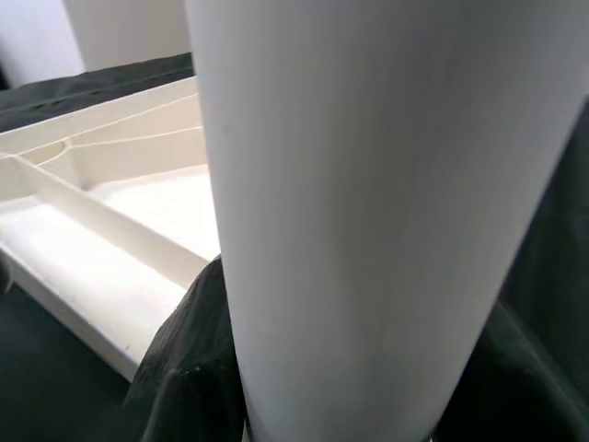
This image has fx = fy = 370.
Q: If I'm looking through this camera, how far away is the point at 191,371? (Unit: centimeters) Just the number.
A: 5.5
Q: Work out how far the point at 488,375 is from the camera's viewpoint. (Unit: centimeters) Just the number.
A: 5.6
Q: I wonder if the point at 68,57 is further away from the camera than the point at 374,202. Answer yes or no.
A: Yes.
Q: Between the point at 302,100 and the point at 68,57, what's the distance? (Unit: centimeters) Just the number.
A: 93.1
